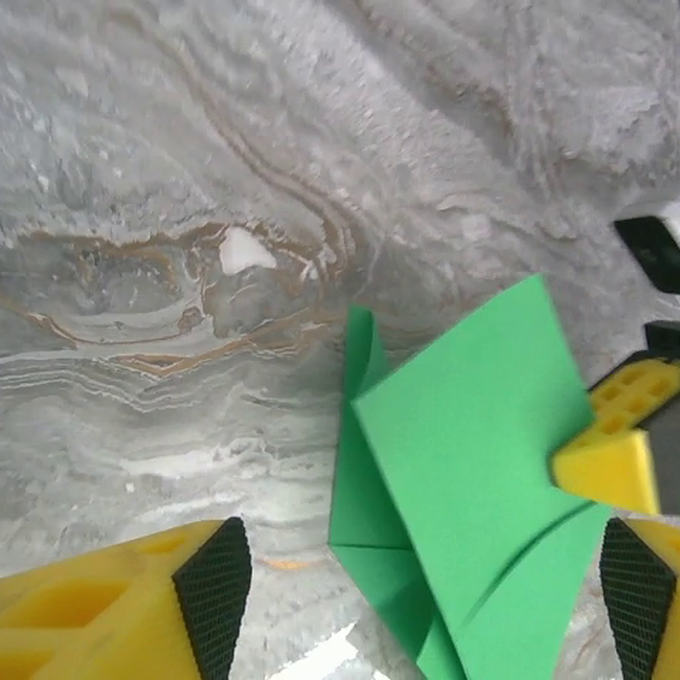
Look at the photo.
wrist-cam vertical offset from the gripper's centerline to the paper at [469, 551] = 80 millimeters down
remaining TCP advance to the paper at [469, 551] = 76 millimeters
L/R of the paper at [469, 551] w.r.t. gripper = right
